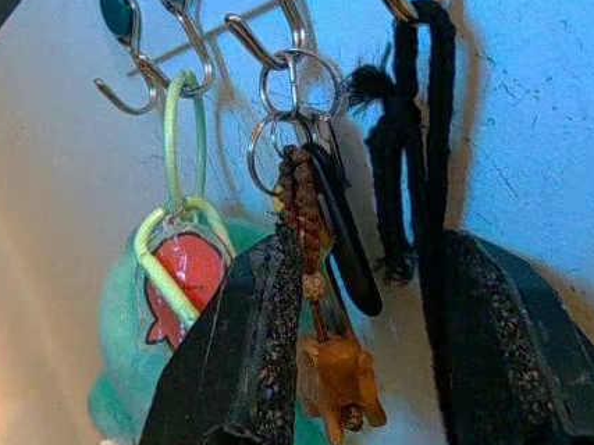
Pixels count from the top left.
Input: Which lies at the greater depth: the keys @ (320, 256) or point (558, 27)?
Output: the keys @ (320, 256)
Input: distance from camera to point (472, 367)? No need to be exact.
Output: 9 centimeters
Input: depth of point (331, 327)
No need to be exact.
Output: 12 centimeters
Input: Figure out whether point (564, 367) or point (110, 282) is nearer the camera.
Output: point (564, 367)
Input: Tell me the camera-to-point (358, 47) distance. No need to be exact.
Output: 11 centimeters
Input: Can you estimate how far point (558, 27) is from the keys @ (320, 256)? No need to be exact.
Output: 6 centimeters
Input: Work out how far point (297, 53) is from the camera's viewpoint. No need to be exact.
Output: 12 centimeters
